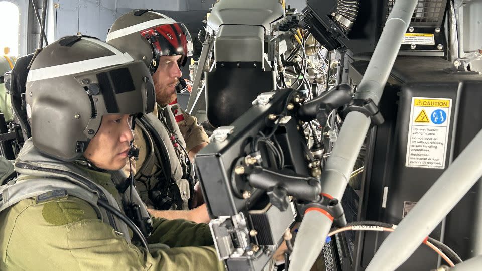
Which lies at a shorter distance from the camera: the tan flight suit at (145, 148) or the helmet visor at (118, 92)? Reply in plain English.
The helmet visor is nearer.

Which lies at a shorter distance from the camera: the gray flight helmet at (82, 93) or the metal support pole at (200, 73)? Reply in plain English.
The gray flight helmet is nearer.

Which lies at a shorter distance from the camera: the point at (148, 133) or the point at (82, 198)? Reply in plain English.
The point at (82, 198) is nearer.

